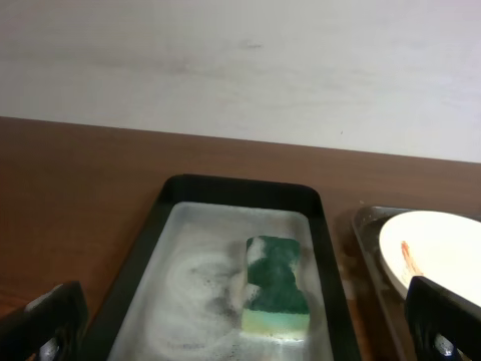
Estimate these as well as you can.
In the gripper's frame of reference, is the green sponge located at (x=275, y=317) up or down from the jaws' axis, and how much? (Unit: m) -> down by 0.136 m
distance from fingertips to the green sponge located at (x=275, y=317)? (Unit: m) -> 0.178 m
